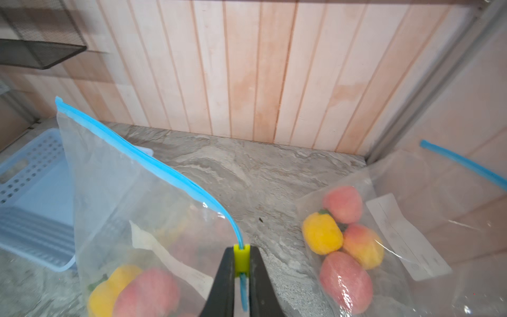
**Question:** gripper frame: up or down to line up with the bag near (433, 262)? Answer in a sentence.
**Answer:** The gripper should go down.

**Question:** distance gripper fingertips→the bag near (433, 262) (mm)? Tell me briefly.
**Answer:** My estimate: 381 mm.

